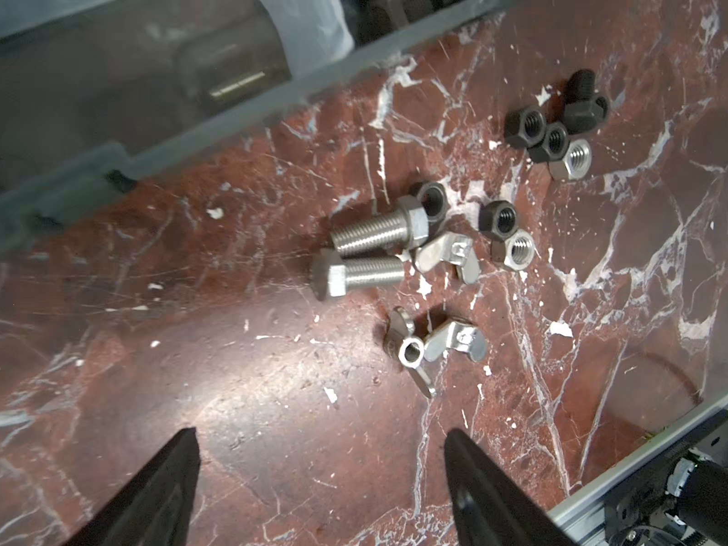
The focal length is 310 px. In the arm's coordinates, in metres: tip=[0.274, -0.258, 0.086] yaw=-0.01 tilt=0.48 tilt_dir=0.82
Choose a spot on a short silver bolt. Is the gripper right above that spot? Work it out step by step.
Short silver bolt: at (340, 275)
Where the gripper would land: (274, 357)
Offset right in the image ≈ 0.028 m
Offset up in the image ≈ 0.043 m
Image right, in the arm's axes = (cos(yaw), sin(yaw)) = (cos(-0.01), sin(-0.01)) = (1.000, -0.010)
Image up, in the arm's axes = (-sin(yaw), cos(yaw)) = (0.010, 1.000)
Move = offset right · image right + offset up · image up = 0.028 · (1.000, -0.010) + 0.043 · (0.010, 1.000) = (0.028, 0.043) m
Goal = tip + move = (0.274, -0.258) + (0.028, 0.043) = (0.302, -0.215) m
Length of the move = √(0.028² + 0.043²) = 0.051 m
Lined up (within 0.02 m)? 0.051 ≥ 0.02, so no
